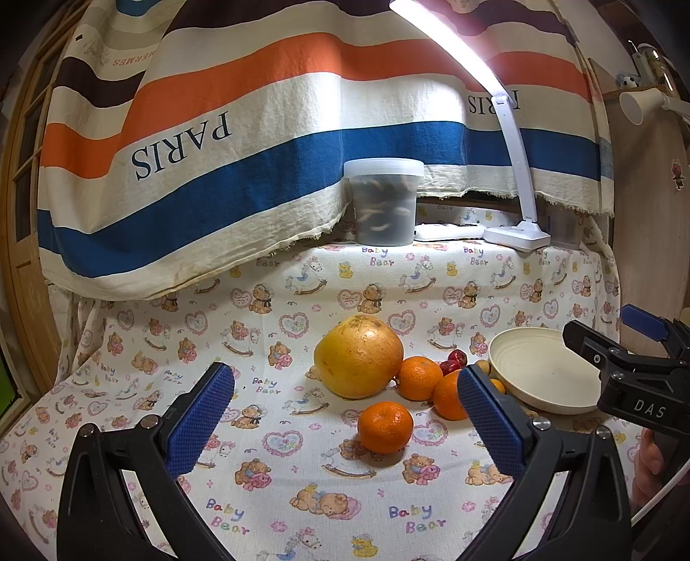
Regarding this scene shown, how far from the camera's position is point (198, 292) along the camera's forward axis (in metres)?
0.30

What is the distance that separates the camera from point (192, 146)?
22.6 cm

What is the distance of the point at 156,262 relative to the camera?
0.24 meters

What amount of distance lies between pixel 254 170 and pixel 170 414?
0.25 metres

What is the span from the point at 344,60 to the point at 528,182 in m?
0.33

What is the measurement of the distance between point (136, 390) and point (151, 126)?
332 mm

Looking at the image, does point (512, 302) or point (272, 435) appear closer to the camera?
point (272, 435)

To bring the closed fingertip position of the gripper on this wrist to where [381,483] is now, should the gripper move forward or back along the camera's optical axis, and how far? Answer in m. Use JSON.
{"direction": "forward", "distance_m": 0.029}

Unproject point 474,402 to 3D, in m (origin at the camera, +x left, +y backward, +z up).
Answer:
(-0.050, -0.086, -0.044)

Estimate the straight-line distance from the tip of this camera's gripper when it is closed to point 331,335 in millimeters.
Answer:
118

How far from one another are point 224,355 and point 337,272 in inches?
7.07

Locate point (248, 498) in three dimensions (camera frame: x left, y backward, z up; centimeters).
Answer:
(7.0, -14.0, -15.6)

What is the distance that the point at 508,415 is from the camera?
0.212ft

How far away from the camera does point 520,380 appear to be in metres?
0.25

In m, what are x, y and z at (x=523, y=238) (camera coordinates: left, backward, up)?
(-0.248, -0.299, 0.068)

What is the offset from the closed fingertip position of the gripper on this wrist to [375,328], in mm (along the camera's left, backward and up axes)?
(-30, -115, -3)

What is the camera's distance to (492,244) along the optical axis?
0.35 m

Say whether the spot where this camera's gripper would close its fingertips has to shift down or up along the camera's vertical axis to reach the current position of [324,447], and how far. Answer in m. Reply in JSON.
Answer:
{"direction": "down", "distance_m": 0.102}

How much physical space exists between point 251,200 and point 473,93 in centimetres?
41.4

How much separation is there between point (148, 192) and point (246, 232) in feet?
0.42

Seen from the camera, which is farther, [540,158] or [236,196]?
[540,158]

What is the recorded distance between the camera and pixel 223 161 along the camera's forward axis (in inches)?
9.30

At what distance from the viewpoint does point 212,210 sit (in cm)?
24.5

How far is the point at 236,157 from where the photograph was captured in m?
0.24

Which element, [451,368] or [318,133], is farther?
[451,368]
